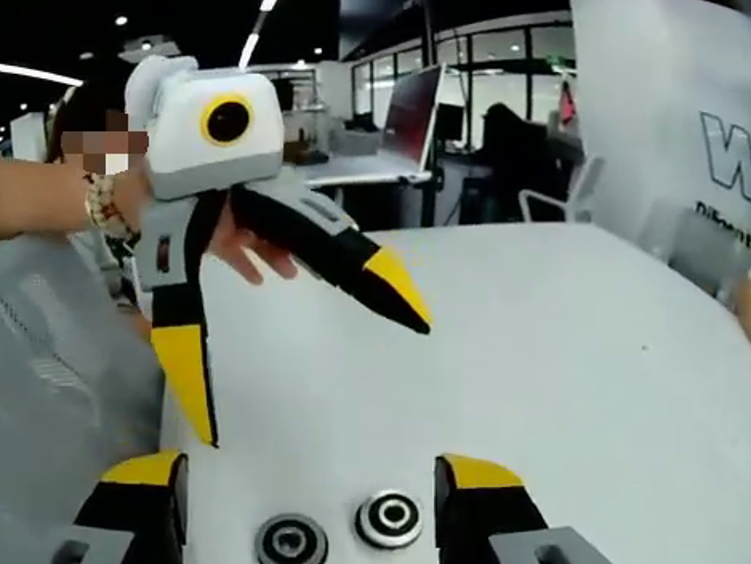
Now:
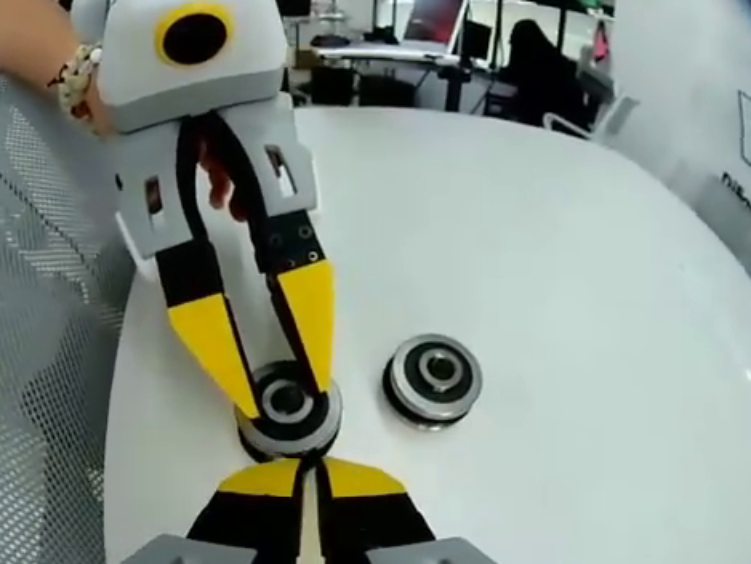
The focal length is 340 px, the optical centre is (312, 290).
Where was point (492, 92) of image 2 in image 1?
[469, 176]
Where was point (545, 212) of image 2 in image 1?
[506, 337]
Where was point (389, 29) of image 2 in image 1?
[368, 115]
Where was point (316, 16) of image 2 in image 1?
[298, 109]
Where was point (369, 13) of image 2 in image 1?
[348, 101]
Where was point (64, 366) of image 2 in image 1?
hidden
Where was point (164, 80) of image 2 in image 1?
moved
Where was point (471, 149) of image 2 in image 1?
[442, 276]
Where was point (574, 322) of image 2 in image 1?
[519, 449]
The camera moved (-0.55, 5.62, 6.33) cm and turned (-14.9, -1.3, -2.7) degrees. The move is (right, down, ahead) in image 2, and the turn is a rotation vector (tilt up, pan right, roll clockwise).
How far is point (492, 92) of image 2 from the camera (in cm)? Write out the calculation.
In image 1: (469, 176)
Lens distortion: too large to triangulate
Depth by eye ≈ 156.0 cm
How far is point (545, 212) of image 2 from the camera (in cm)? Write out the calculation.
In image 1: (506, 337)
Lens distortion: too large to triangulate
Depth by eye ≈ 28.7 cm
